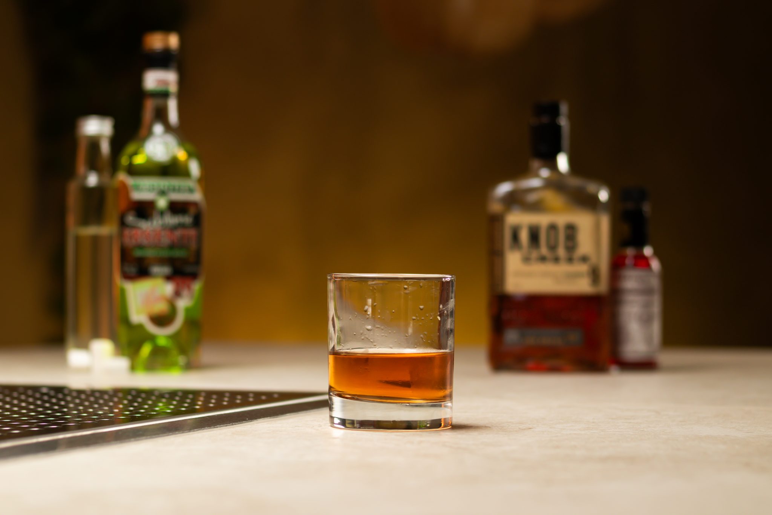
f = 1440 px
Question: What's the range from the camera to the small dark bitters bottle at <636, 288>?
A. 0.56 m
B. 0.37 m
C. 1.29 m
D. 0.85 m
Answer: C. 1.29 m

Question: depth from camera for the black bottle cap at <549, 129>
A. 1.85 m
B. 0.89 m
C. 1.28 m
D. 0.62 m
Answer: C. 1.28 m

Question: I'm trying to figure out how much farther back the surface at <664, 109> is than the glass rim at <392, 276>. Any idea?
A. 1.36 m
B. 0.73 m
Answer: B. 0.73 m

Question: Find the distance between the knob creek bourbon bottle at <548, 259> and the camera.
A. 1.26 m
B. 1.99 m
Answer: A. 1.26 m

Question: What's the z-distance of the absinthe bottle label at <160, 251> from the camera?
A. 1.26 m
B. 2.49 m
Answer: A. 1.26 m

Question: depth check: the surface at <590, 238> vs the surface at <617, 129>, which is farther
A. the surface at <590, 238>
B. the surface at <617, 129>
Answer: B. the surface at <617, 129>

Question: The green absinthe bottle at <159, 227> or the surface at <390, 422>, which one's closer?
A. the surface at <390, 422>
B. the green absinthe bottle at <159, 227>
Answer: A. the surface at <390, 422>

